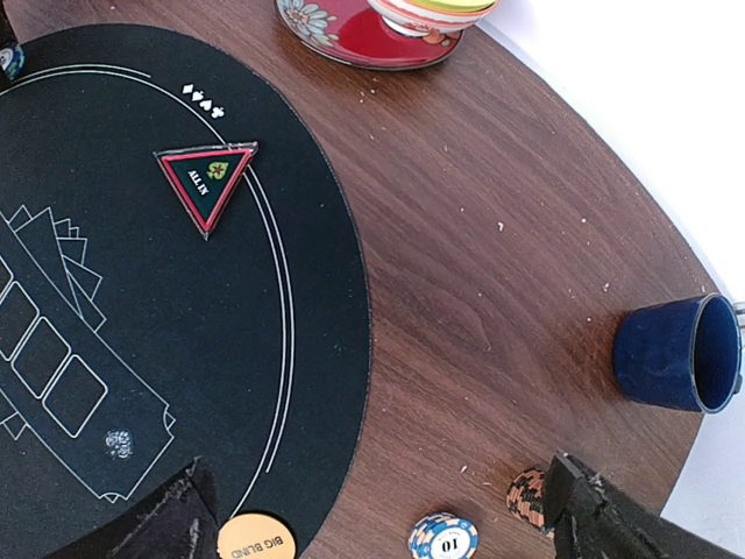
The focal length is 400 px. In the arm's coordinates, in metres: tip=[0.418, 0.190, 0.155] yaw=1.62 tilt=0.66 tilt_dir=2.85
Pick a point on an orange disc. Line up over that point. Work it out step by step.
Orange disc: pixel (254, 539)
Where the gripper would land: (326, 416)
Offset right in the image ≈ -0.047 m
Offset up in the image ≈ -0.081 m
Image right, in the arm's axes = (cos(yaw), sin(yaw)) = (cos(1.62), sin(1.62)) = (-0.049, 0.999)
Image up, in the arm's axes = (-sin(yaw), cos(yaw)) = (-0.999, -0.049)
Move = offset right × image right + offset up × image up = -0.047 × (-0.049, 0.999) + (-0.081) × (-0.999, -0.049) = (0.083, -0.043) m
New position = tip + move = (0.418, 0.190) + (0.083, -0.043) = (0.501, 0.147) m
Length of the move = √(0.083² + (-0.043)²) = 0.093 m
Already lined up (within 0.02 m)? 0.093 ≥ 0.02, so no
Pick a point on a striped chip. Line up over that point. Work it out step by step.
Striped chip: pixel (526, 495)
Where the gripper would land: (326, 416)
Offset right in the image ≈ 0.130 m
Offset up in the image ≈ -0.065 m
Image right, in the arm's axes = (cos(yaw), sin(yaw)) = (cos(1.62), sin(1.62)) = (-0.049, 0.999)
Image up, in the arm's axes = (-sin(yaw), cos(yaw)) = (-0.999, -0.049)
Move = offset right × image right + offset up × image up = 0.130 × (-0.049, 0.999) + (-0.065) × (-0.999, -0.049) = (0.059, 0.133) m
New position = tip + move = (0.418, 0.190) + (0.059, 0.133) = (0.477, 0.323) m
Length of the move = √(0.059² + 0.133²) = 0.145 m
Already lined up (within 0.02 m)? 0.145 ≥ 0.02, so no
